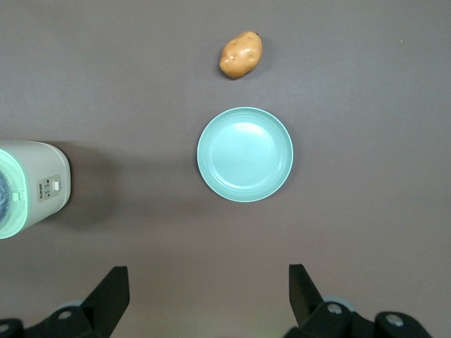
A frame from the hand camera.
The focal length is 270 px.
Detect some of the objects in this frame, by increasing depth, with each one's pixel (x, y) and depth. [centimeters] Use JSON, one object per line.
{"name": "white rice cooker", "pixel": [35, 182], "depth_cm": 47.5}
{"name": "brown potato", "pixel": [239, 56], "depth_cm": 50.2}
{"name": "light blue plate", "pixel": [245, 154], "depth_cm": 57.9}

